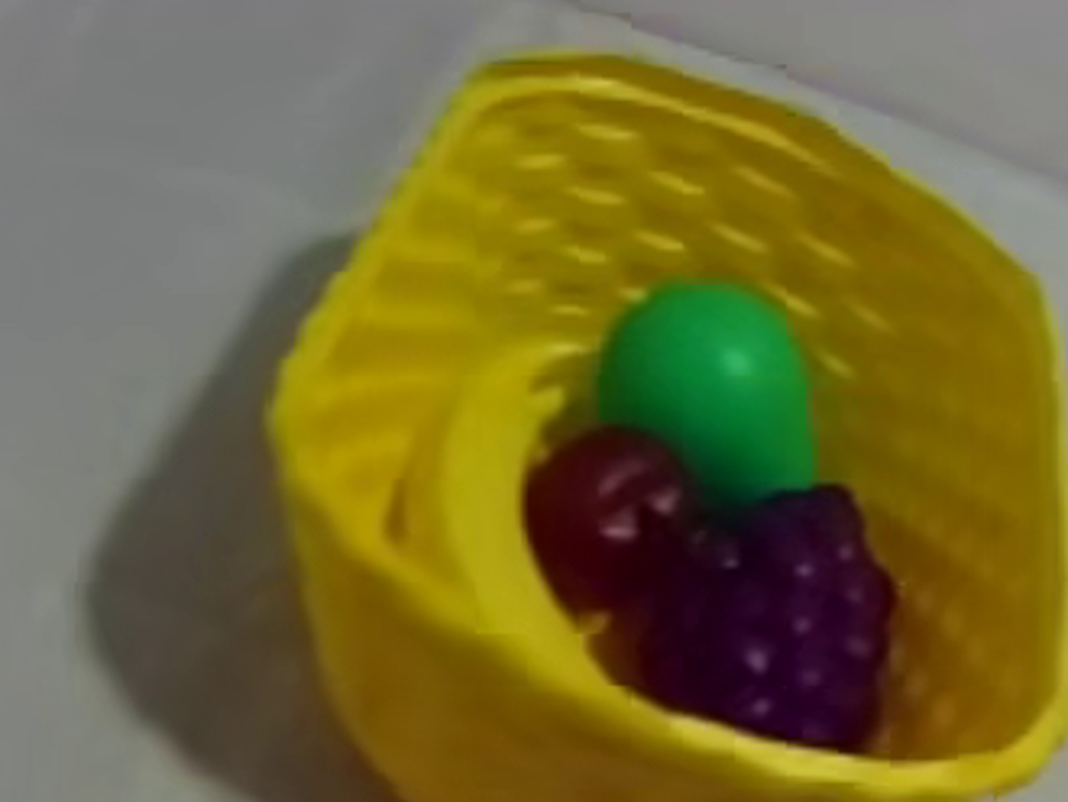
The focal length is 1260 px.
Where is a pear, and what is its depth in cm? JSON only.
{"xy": [713, 383], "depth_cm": 36.3}
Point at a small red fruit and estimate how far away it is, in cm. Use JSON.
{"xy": [610, 512], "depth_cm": 34.5}
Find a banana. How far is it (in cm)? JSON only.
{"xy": [474, 496], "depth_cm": 35.3}
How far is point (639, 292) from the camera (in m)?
0.410
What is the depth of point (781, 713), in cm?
29.4
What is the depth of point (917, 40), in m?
0.552
